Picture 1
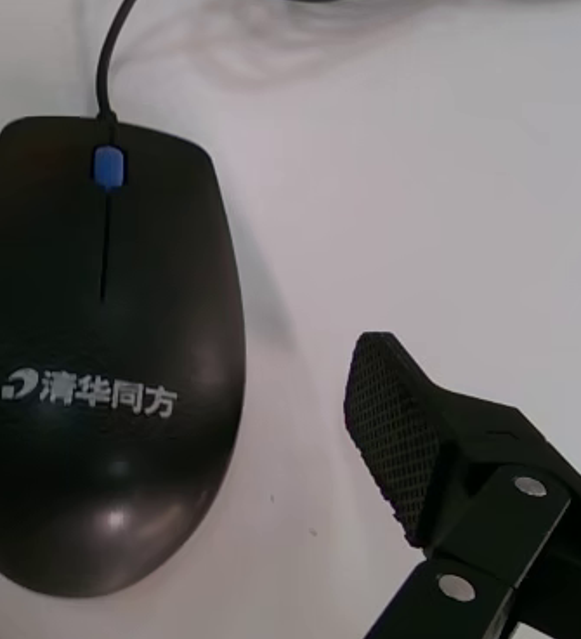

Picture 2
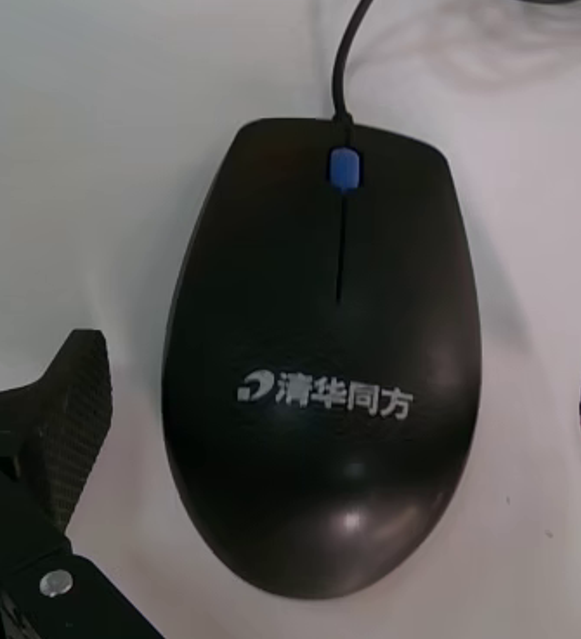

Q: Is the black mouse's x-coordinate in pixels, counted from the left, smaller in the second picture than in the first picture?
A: no
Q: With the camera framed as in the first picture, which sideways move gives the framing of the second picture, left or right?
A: left
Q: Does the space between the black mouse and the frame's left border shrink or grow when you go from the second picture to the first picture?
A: shrink
